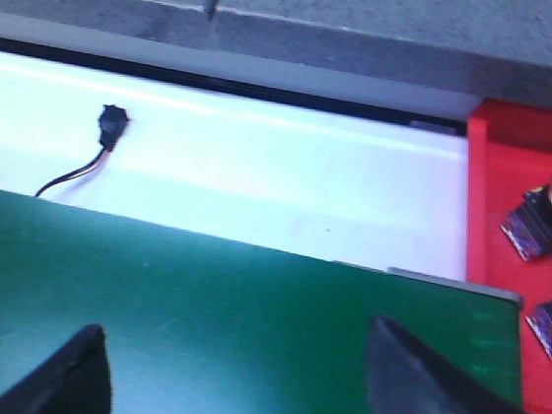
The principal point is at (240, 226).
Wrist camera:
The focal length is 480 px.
Estimate the offset from the camera to the black plug in meters, expressed along x right, y down, z forward.
=> (-0.106, -0.089, 0.405)
